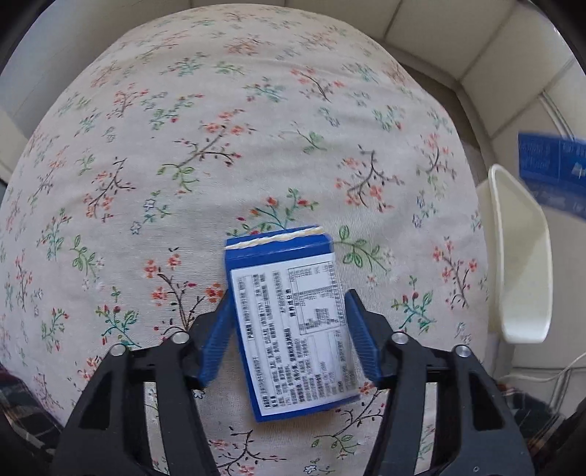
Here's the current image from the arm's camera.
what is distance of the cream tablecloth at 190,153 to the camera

144 mm

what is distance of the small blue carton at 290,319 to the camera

105 mm

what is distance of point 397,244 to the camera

145 mm

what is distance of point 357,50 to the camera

218 mm

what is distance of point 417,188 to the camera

161 mm

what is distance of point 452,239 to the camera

153 mm

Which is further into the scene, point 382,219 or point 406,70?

point 406,70

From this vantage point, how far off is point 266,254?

111 mm

